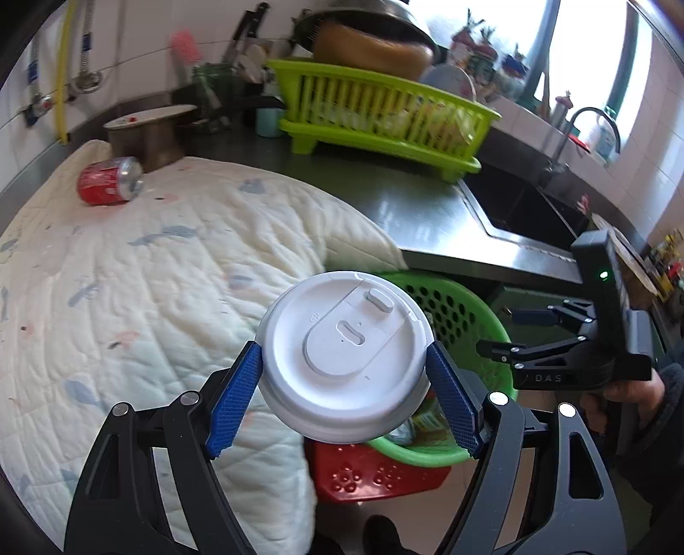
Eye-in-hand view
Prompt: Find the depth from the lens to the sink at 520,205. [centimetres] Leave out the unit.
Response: 74

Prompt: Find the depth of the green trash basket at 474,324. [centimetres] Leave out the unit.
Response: 37

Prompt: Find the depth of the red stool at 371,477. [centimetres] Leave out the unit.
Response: 37

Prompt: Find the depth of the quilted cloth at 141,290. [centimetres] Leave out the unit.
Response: 20

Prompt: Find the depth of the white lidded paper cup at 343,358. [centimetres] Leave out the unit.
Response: 11

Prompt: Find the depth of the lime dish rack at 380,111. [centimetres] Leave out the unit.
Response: 38

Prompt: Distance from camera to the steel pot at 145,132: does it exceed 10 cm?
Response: yes

